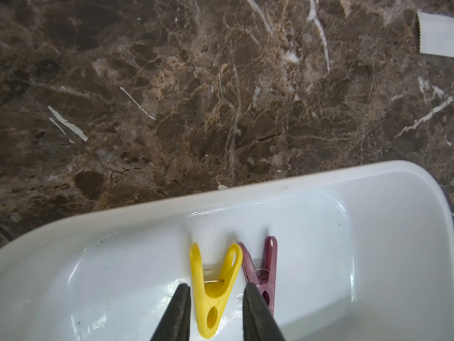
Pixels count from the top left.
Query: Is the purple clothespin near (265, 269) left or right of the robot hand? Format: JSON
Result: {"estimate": "right"}
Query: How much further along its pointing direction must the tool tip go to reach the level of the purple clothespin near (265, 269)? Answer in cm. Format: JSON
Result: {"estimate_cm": 4.3}
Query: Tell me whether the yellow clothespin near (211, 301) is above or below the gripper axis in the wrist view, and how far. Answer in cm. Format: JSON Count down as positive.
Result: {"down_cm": 3.2}
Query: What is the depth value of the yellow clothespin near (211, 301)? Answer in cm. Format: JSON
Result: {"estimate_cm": 12.7}
